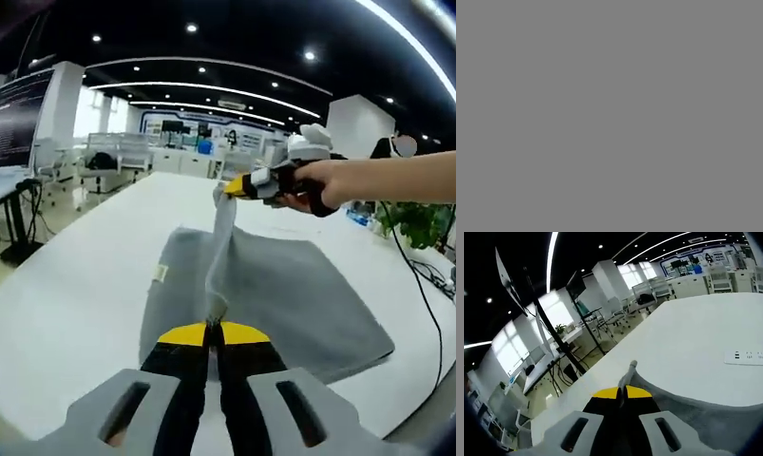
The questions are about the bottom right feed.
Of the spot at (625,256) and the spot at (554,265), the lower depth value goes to the spot at (554,265).
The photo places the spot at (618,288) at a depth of 3.88 m.
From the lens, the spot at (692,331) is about 0.30 m away.
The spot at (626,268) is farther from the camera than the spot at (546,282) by 2.00 m.
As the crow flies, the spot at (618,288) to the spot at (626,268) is 2.06 m.
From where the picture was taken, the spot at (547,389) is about 2.38 m away.
